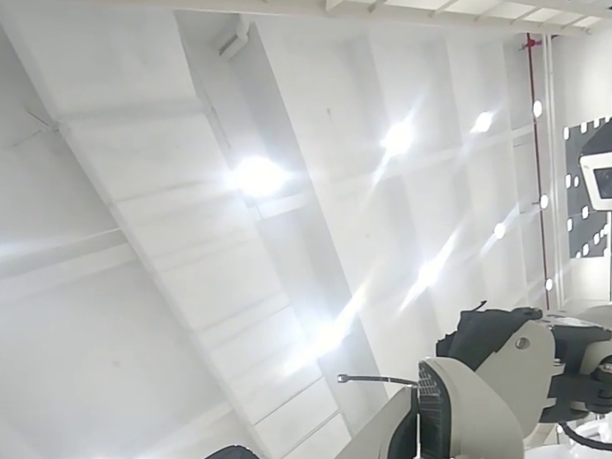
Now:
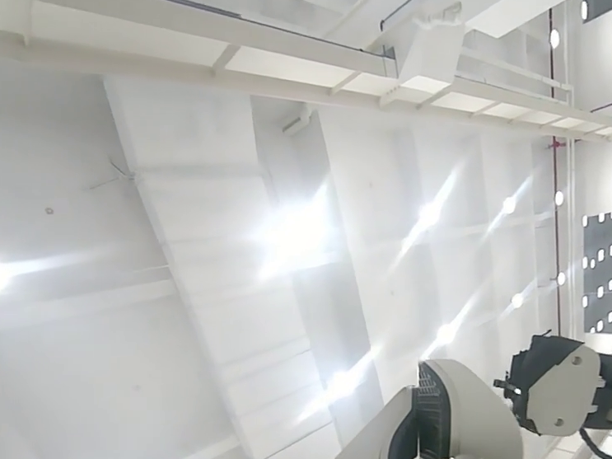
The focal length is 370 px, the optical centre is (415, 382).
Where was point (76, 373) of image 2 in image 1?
[46, 355]
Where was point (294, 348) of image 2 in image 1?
[272, 305]
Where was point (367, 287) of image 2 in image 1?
[340, 232]
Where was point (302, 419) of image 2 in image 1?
[292, 375]
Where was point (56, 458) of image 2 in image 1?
[48, 442]
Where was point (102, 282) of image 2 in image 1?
[50, 253]
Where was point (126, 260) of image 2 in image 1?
[71, 226]
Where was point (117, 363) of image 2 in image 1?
[87, 340]
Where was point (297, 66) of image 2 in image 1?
out of view
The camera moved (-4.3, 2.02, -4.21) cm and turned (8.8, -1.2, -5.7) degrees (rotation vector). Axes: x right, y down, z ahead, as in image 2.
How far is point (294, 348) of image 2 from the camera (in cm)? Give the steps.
Same point in image 1: (272, 305)
Lens distortion: small
Corrected for the turn = (272, 305) rotated by (-8.8, 1.2, 5.7) degrees = (289, 350)
Parallax in x = 289 − 294 = -5 px, too small to triangulate
Estimated depth ≈ 403.9 cm
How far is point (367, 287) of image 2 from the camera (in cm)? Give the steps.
Same point in image 1: (340, 232)
Lens distortion: small
Corrected for the turn = (340, 232) rotated by (-8.8, 1.2, 5.7) degrees = (363, 289)
Parallax in x = 363 − 367 = -4 px, too small to triangulate
Estimated depth ≈ 462.4 cm
